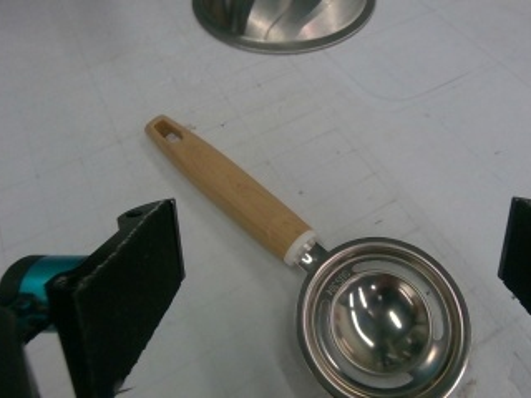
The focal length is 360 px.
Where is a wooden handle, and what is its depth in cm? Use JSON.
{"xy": [229, 186], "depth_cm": 18.0}
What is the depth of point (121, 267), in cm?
6.6
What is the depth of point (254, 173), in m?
0.204
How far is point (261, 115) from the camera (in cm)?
22.7
